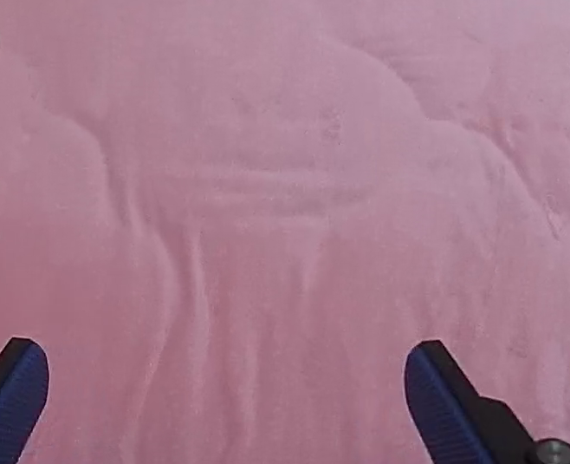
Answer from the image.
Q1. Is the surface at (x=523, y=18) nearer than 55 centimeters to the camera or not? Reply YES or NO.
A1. NO

